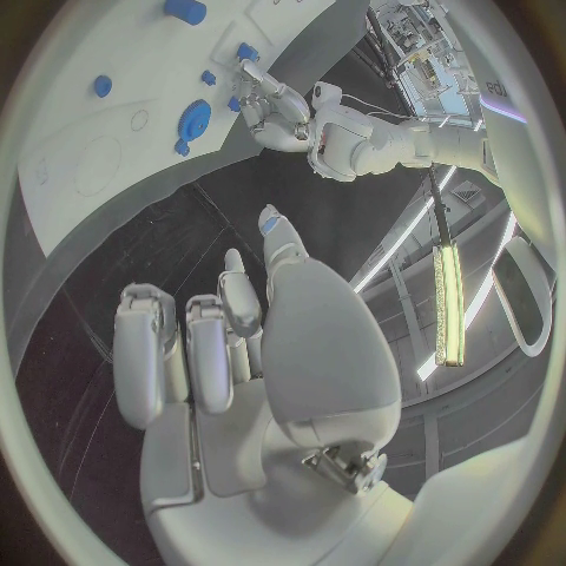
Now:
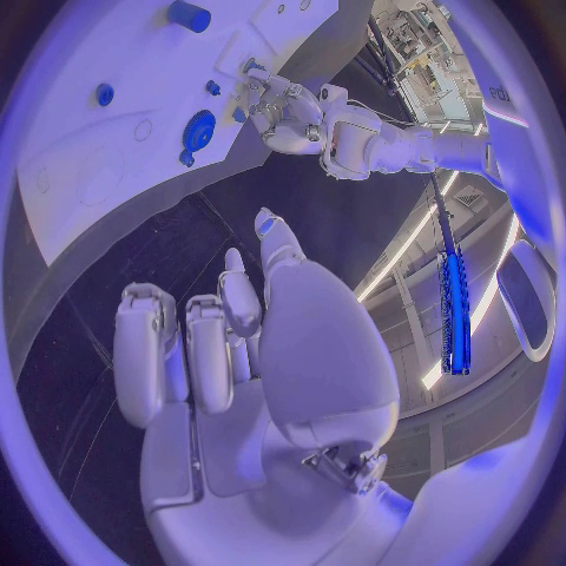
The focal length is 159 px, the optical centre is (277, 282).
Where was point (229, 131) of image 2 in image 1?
[224, 120]
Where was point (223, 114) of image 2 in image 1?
[218, 104]
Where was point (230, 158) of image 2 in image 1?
[225, 148]
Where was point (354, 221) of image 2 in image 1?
[350, 212]
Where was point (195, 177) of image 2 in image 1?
[190, 167]
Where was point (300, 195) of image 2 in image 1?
[296, 185]
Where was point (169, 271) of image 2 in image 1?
[165, 262]
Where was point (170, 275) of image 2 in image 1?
[166, 266]
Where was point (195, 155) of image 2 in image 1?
[190, 144]
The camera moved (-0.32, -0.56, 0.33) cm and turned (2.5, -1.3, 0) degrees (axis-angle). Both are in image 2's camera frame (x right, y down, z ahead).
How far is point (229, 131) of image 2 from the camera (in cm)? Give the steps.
In image 1: (224, 120)
Lens distortion: too large to triangulate
Depth by eye ~ 27.5 cm
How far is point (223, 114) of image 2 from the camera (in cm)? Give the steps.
In image 1: (218, 104)
Lens distortion: too large to triangulate
Depth by eye ~ 21.5 cm
